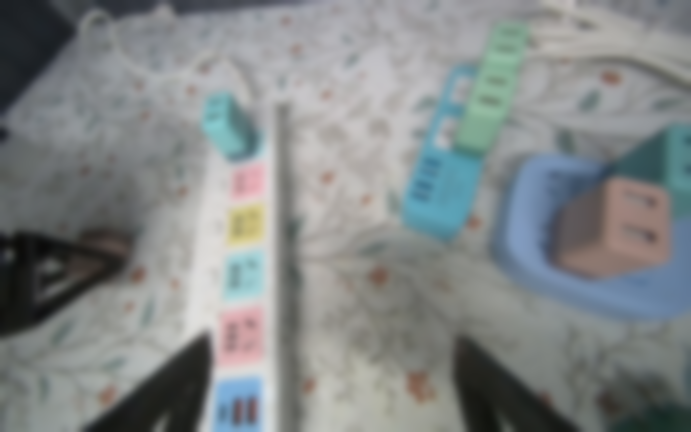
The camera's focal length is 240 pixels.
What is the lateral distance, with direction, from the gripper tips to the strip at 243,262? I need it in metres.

left: 0.071

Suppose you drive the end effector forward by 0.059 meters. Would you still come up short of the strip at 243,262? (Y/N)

Y

